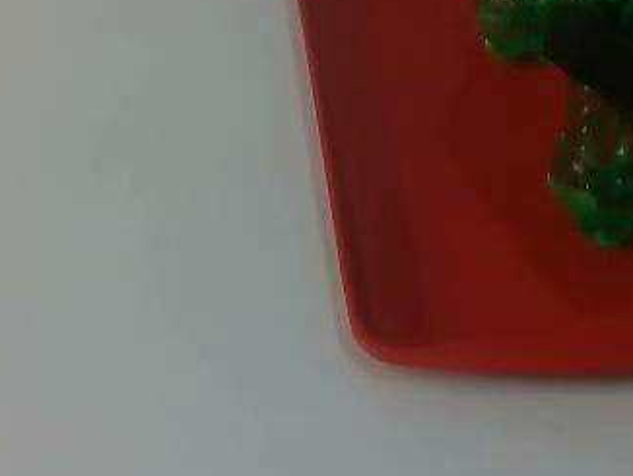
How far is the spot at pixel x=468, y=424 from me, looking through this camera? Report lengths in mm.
454 millimeters
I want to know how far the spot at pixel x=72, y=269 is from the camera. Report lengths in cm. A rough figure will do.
52 centimeters
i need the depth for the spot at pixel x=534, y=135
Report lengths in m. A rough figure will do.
0.55 meters
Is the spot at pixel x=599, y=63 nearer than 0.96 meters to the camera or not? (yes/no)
Yes
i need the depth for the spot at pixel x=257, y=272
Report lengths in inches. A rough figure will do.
20 inches
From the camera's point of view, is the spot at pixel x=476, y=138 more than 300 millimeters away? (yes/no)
Yes
